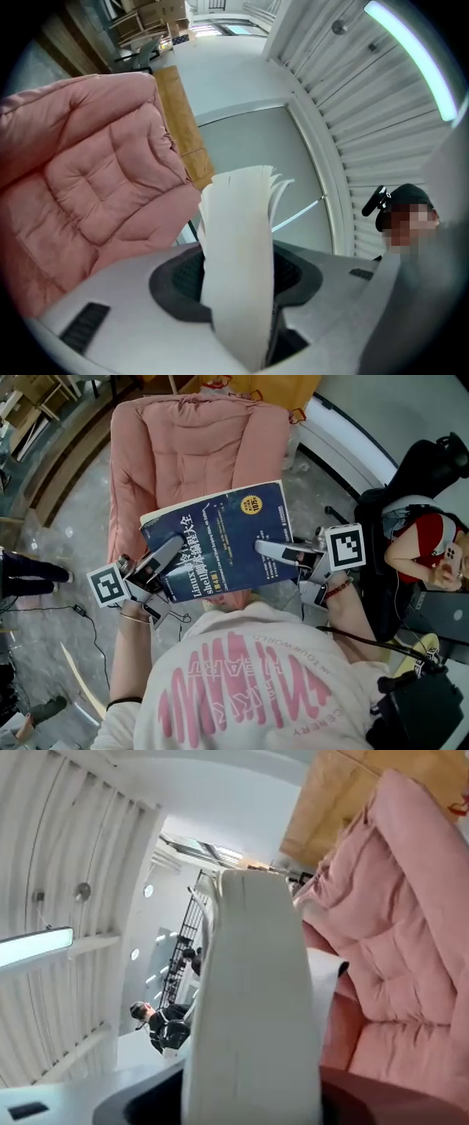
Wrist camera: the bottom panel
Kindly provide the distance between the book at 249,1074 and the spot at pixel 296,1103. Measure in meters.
Roughly 0.021 meters
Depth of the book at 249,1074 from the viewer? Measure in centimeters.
Roughly 5.3 centimeters
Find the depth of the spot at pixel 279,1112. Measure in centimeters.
Roughly 4.5 centimeters
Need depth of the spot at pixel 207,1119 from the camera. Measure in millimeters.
Roughly 43 millimeters
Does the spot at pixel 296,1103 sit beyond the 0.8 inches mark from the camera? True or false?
True
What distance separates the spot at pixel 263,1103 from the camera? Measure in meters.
Roughly 0.047 meters
